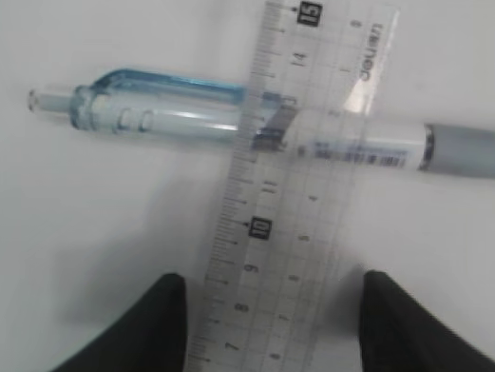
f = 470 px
Prompt: Q: in the end effector's frame, how should the end effector translate to align with the ruler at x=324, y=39? Measure in cm.
Response: Right by 1 centimetre; up by 7 centimetres.

Prompt: How far in front of the tool tip does the ruler sit along the gripper's pointing direction, ignoring sideways offset? Measure in cm.
Response: Roughly 1 centimetre.

